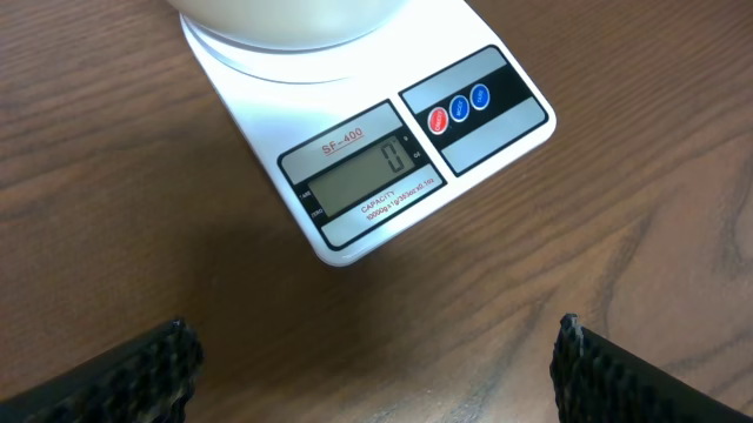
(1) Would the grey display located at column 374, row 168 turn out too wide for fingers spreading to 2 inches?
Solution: No.
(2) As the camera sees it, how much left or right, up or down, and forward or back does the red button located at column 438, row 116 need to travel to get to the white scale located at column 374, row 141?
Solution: Left: 1.3 inches, down: 0.6 inches and back: 0.3 inches.
